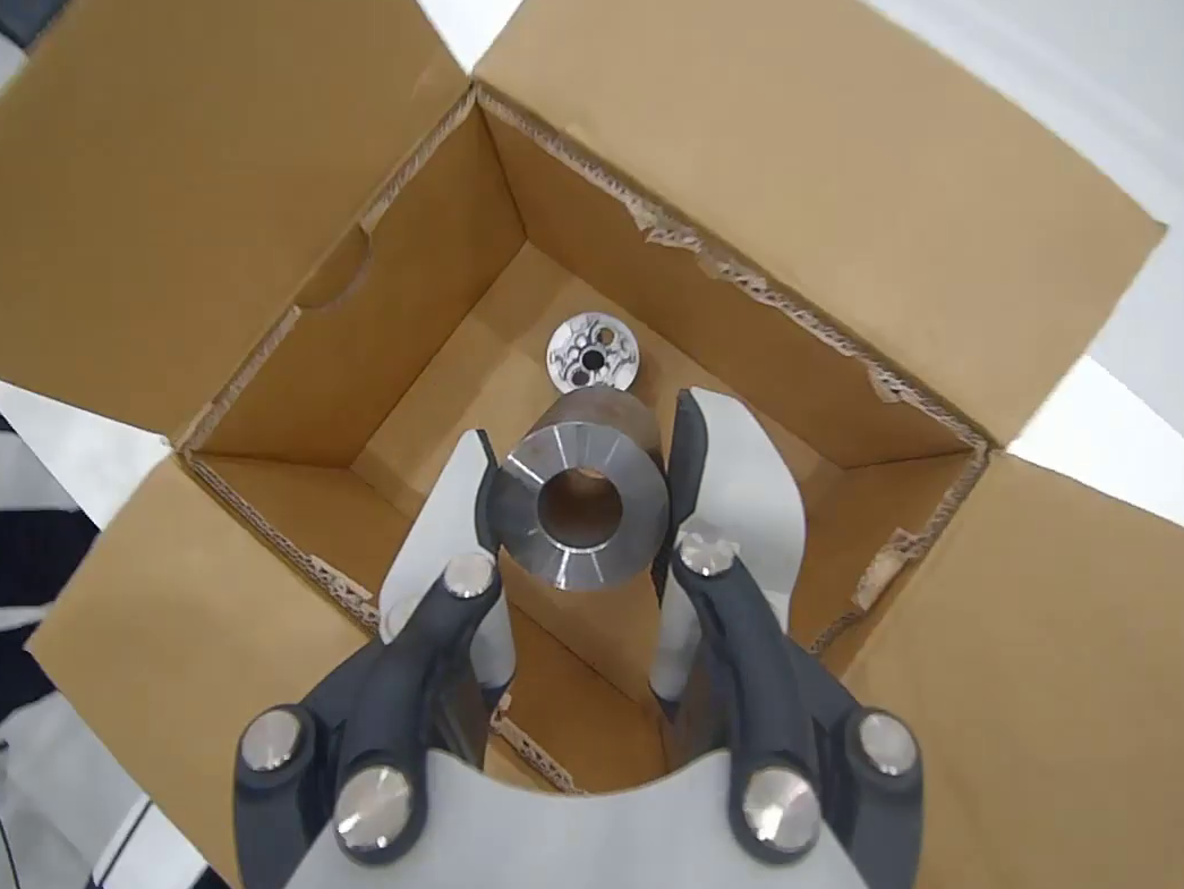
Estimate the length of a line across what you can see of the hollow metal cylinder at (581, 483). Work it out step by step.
Actual span ≈ 3.6 cm
Opposite edges: (528, 433), (655, 553)
Span in pixels = √((655 − 528)² + (553 − 433)²) = 175 px
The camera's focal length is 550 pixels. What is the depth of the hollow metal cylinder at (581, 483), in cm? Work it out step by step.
Distance = focal length × actual span / span in pixels = 550 × 3.6 / 175 = 11.3 cm
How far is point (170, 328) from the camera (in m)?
0.228
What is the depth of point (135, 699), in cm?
23.5
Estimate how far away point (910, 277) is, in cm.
23.5
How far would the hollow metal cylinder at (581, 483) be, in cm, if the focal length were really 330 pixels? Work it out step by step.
Distance = focal length × actual span / span in pixels = 330 × 3.6 / 175 = 6.8 cm
